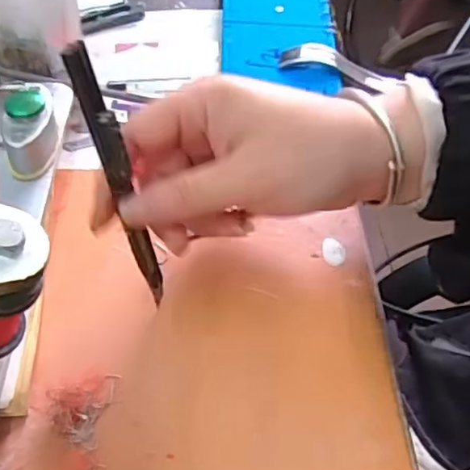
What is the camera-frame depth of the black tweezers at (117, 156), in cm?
26.1
